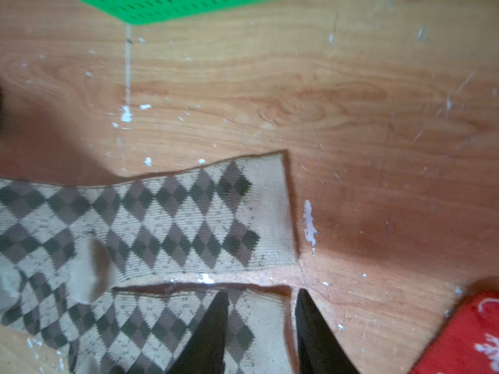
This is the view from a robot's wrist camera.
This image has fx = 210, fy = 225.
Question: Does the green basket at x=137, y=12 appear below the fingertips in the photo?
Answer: No.

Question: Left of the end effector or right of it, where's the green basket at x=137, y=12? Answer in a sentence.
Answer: With respect to the fingers, the green basket at x=137, y=12 is located on the left.

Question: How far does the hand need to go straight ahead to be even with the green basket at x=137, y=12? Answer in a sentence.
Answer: Along the gripper's pointing direction, the green basket at x=137, y=12 lies ahead of the fingertips by 4.8 inches.

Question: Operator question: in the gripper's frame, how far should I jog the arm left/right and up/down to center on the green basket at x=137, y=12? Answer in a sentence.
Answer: Aligning the claw with the green basket at x=137, y=12 in the gripper frame takes 3.6 inches to the left and 4.8 inches up.

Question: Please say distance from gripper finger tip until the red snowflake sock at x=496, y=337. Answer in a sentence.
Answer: The gap from the gripper tips to the red snowflake sock at x=496, y=337 is around 5.0 inches.

